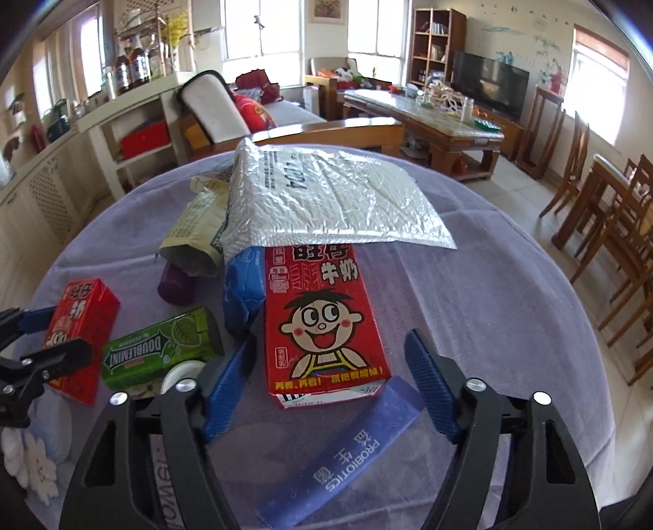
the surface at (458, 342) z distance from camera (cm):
12.9
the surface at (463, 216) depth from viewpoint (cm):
20.2
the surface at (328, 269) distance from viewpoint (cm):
12.1
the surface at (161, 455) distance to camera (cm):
8.3
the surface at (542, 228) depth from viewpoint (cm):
140.6
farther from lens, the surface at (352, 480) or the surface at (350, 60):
surface at (350, 60)
